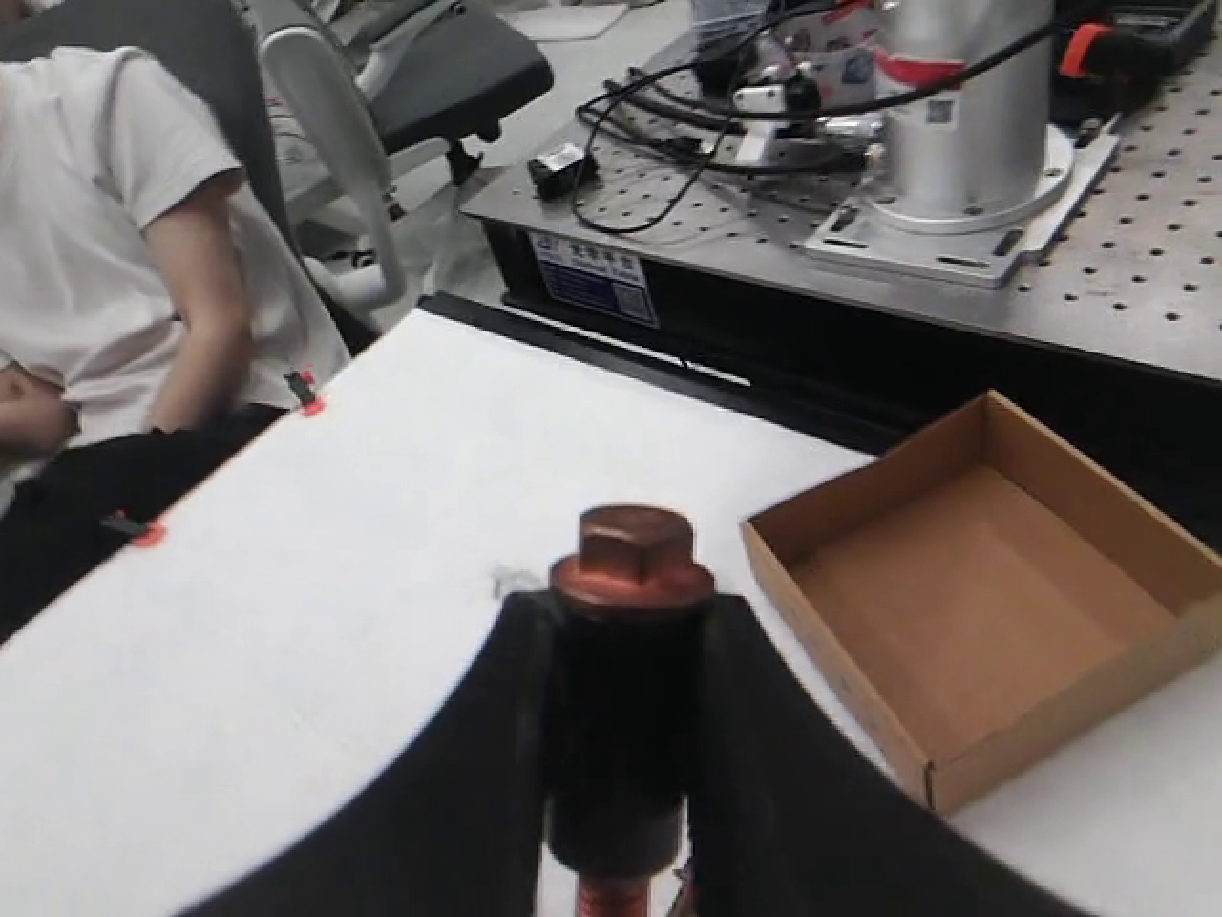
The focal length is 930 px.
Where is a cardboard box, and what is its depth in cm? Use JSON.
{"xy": [982, 591], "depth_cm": 44.7}
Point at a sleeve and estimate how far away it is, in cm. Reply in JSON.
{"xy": [163, 148], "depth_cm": 96.9}
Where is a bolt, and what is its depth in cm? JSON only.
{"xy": [634, 564], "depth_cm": 10.5}
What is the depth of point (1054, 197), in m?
0.546
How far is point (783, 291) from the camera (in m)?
0.579
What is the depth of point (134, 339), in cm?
103.2
